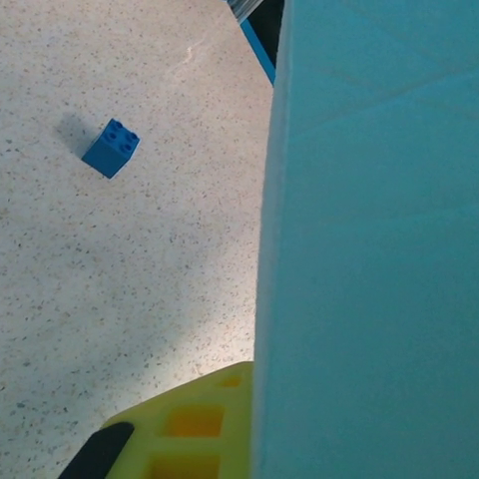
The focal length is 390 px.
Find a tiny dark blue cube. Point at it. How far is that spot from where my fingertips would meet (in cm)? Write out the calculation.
Where the fingertips would meet: pixel (259, 381), depth: about 9.3 cm
Tiny dark blue cube: pixel (112, 148), depth: about 34.5 cm
Ahead = object depth - fingertip depth = 34.5 - 9.3 = 25.2 cm
Right of the fingertips: about -12.8 cm
Down from the fingertips: about -11.5 cm
Straight-line distance = sqrt(ahead^2 + right^2 + down^2) = sqrt(25.2^2 + (-12.8)^2 + (-11.5)^2) = 30.5 cm
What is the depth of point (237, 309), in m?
0.430
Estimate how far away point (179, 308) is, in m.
0.376
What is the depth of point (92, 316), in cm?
31.3
